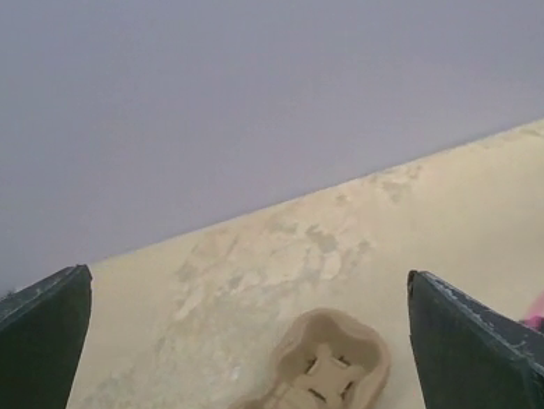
What's the z-distance of pixel (526, 155) from the camera? Reply in plain English.

About 74.3 cm.

What's the z-distance of pixel (177, 191) from the camera? Reply in plain English.

Looks like 67.7 cm.

Which of these is closer to the viewer: pixel (292, 392) or pixel (200, 196)? Reply in plain English.

Closer: pixel (292, 392)

Report the depth value at pixel (461, 108). Reply in plain English.

71.6 cm.

What's the 3D distance pixel (177, 191) to pixel (292, 392)? Reply in plain English.

28.4 cm

What's the distance between pixel (120, 260) and pixel (461, 108)? Reply in plain English.

Best guess: 49.3 cm.

Check whether the distance from the camera to pixel (120, 260) exceeds 110 cm. Write 1 for yes and 0 for no.

0

